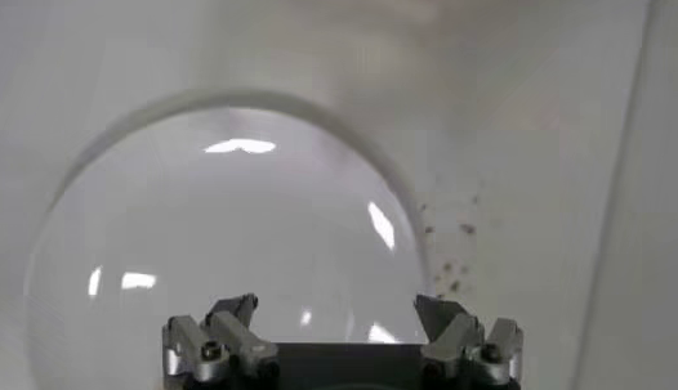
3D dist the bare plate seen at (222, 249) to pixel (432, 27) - 27.3 centimetres
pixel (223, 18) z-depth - 35.7 centimetres
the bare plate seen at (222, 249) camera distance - 35.0 centimetres
